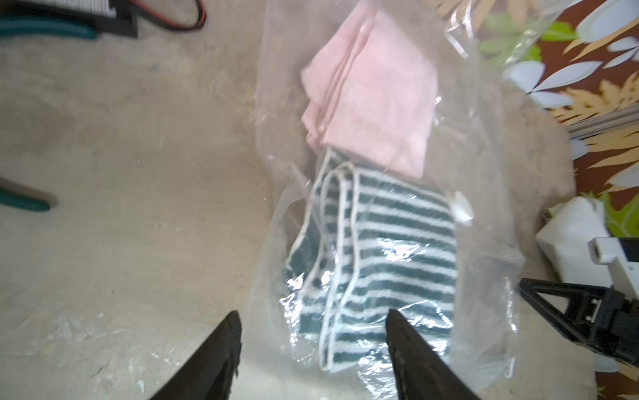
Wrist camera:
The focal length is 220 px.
Measured from the fingertips, the striped towel seen at (387, 249) is 14 cm away.
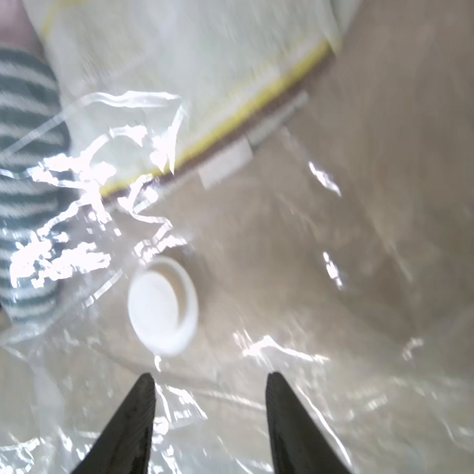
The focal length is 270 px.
Measured from the fingertips, the white valve cap seen at (163, 305) is 6 cm away.
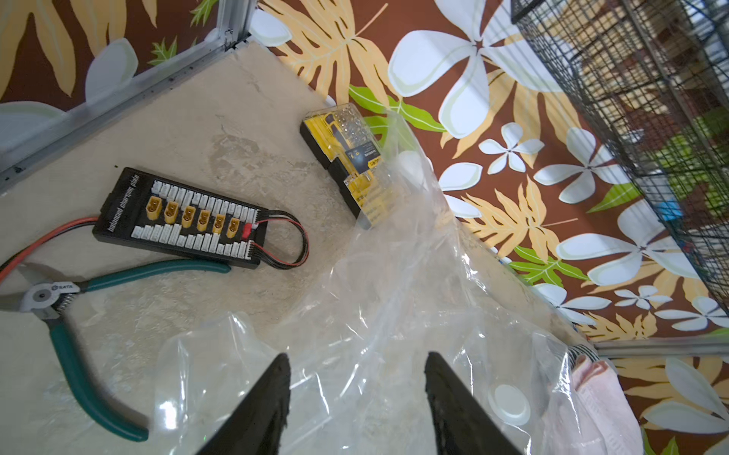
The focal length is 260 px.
Measured from the fingertips, the yellow screwdriver-bit case seen at (351, 157) is 33 cm away.
